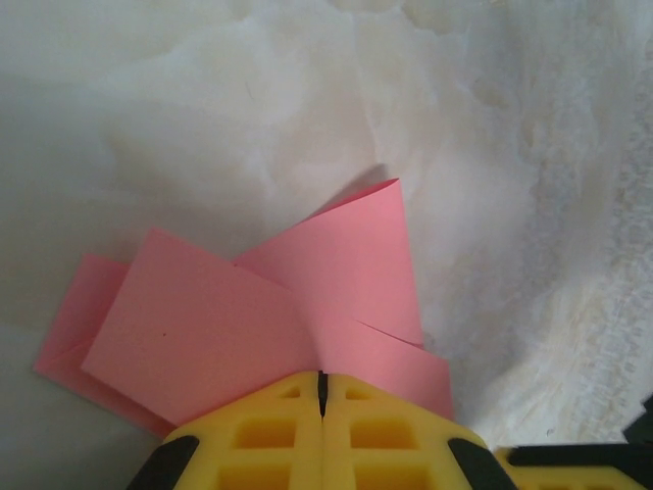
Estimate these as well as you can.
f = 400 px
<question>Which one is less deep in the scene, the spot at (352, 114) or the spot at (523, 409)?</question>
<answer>the spot at (352, 114)</answer>
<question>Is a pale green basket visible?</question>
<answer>no</answer>
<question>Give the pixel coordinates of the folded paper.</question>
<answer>(255, 316)</answer>
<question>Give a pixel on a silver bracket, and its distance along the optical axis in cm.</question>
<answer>no silver bracket in view</answer>
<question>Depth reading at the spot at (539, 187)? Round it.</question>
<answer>about 16 cm</answer>
